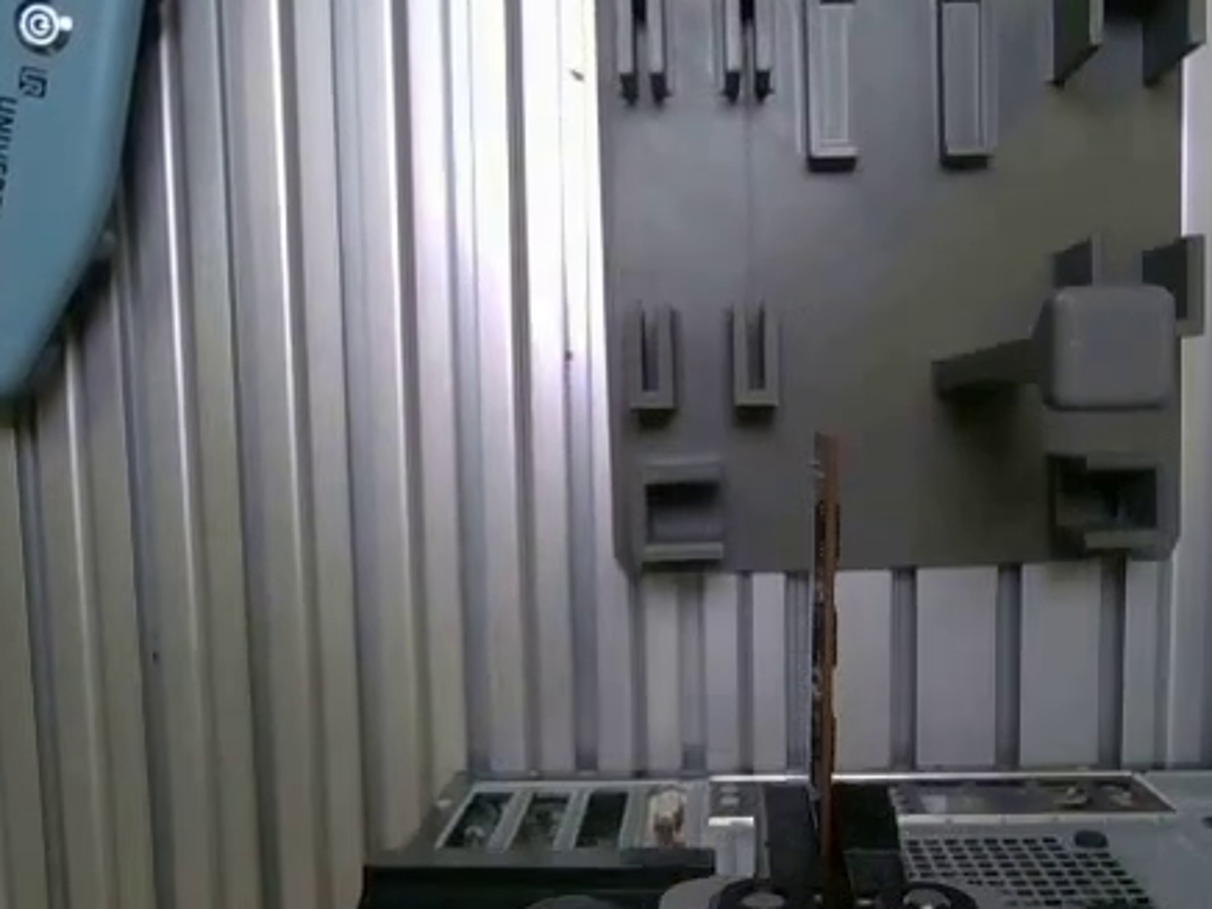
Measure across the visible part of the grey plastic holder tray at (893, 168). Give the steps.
Real size ≈ 19.8 cm
Edge pixels: (607, 265), (1199, 249)
Size in pixels = √((1199 − 607)² + (265 − 249)²) = 592 px
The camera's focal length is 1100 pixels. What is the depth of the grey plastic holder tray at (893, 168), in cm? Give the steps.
Distance = focal length × real size / size in pixels = 1100 × 19.8 / 592 = 36.8 cm
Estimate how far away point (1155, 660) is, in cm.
41.0
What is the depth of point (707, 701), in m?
0.408
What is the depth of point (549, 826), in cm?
35.9
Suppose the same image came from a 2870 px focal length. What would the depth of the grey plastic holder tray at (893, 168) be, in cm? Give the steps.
Distance = focal length × real size / size in pixels = 2870 × 19.8 / 592 = 96.0 cm
